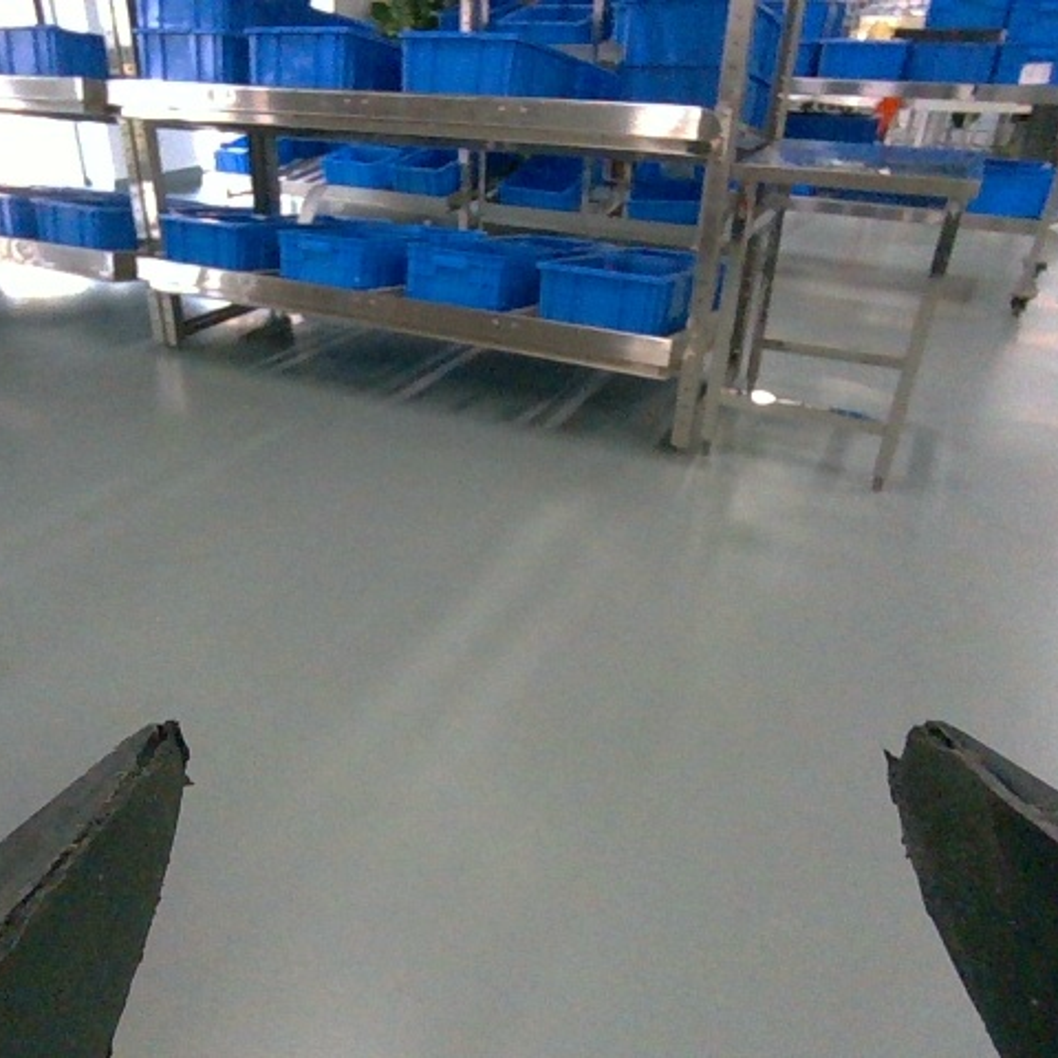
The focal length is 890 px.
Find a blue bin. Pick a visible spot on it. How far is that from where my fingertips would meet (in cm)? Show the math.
Where the fingertips would meet: pixel (531, 748), depth ~ 10.1 cm
Blue bin: pixel (638, 292), depth ~ 226.0 cm
Forward = object depth - fingertip depth = 226.0 - 10.1 = 215.9 cm
Right of the fingertips ~ 46.3 cm
Down from the fingertips ~ -67.4 cm
Total distance = sqrt(forward**2 + right**2 + down**2) = sqrt(215.9**2 + 46.3**2 + (-67.4)**2) = 230.9 cm
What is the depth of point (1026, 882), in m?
0.080
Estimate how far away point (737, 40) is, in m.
1.988
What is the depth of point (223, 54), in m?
2.499
